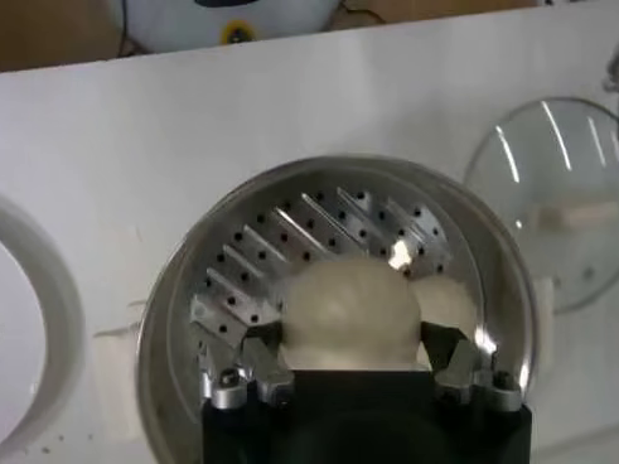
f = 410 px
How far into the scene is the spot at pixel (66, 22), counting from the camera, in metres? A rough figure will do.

approx. 1.12 m

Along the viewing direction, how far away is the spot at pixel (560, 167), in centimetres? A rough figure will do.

approx. 53 cm

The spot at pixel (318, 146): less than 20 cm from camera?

no

